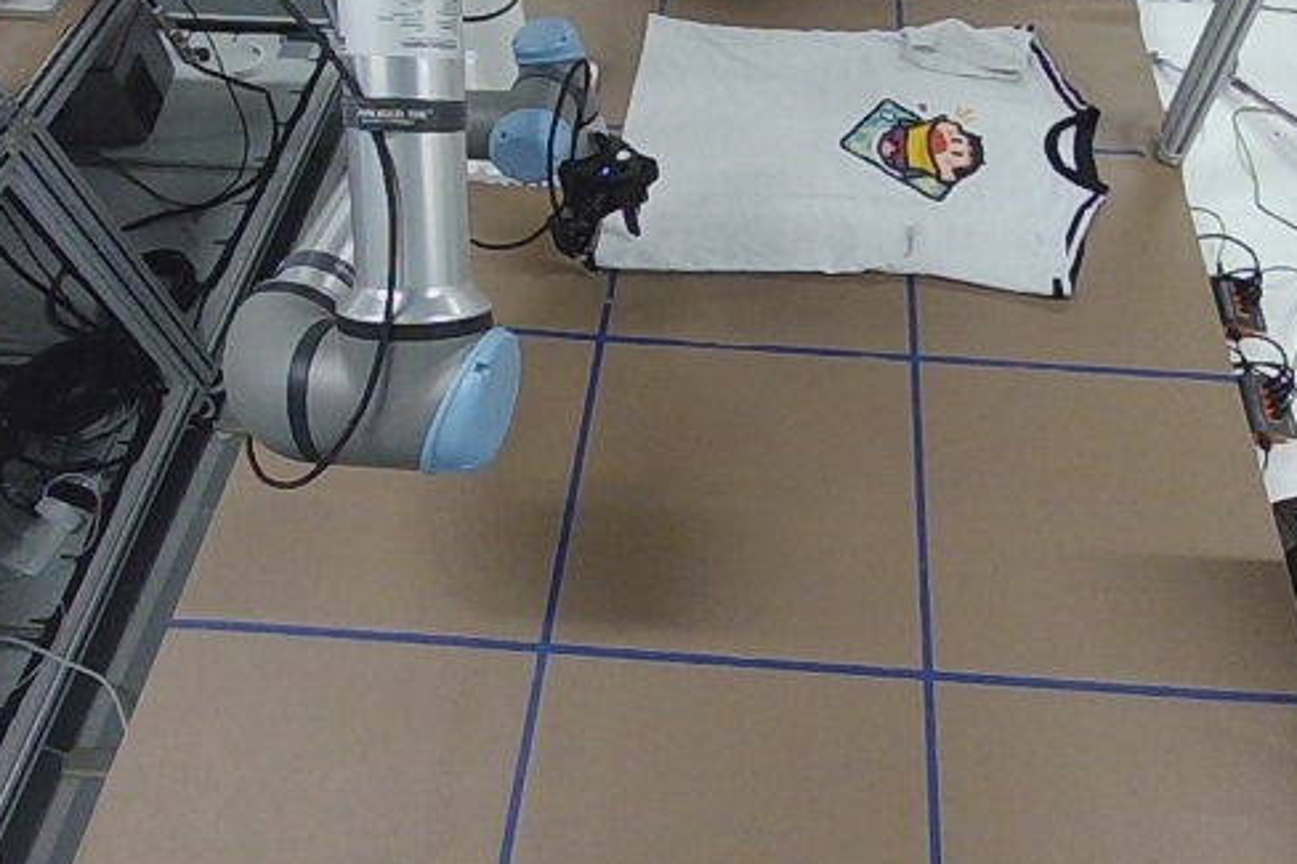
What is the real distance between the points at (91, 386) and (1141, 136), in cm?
202.2
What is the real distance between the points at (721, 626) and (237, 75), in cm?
232.5
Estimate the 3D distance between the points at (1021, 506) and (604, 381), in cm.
51.9
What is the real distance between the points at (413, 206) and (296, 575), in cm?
55.7
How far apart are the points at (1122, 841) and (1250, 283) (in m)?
0.817
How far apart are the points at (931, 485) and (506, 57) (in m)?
0.802
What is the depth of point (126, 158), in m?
2.458
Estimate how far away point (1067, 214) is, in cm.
137.7
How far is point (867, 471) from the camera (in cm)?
114.5
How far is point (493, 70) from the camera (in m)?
1.346
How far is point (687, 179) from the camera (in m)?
1.425
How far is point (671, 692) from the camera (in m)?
0.998
